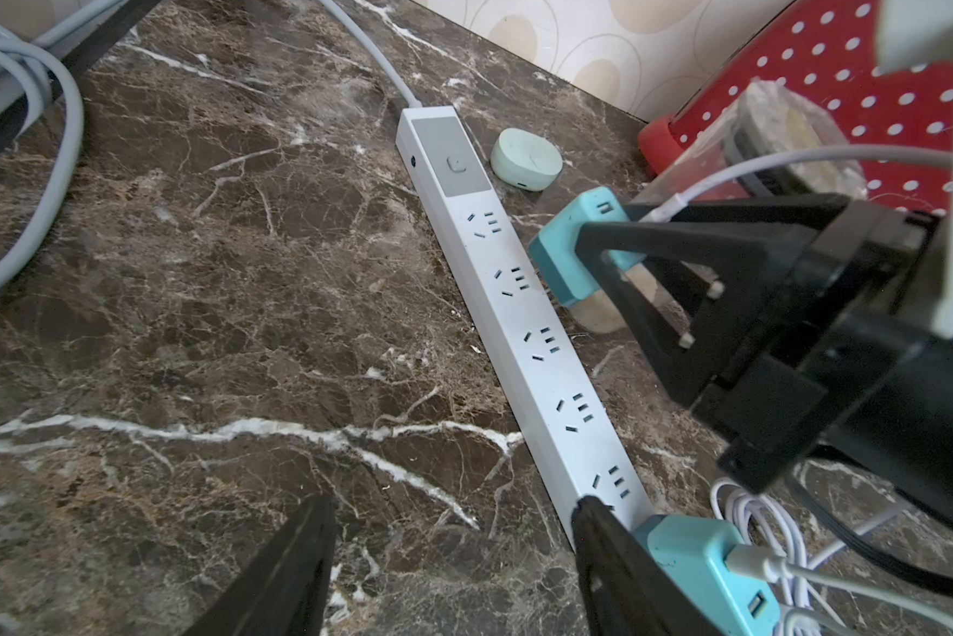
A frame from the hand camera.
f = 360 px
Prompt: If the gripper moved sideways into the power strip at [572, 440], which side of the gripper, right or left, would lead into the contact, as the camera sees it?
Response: right

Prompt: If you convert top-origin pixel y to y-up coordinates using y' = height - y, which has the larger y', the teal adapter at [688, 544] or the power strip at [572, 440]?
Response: the power strip

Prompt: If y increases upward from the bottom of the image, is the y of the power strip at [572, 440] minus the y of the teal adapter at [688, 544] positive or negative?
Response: positive

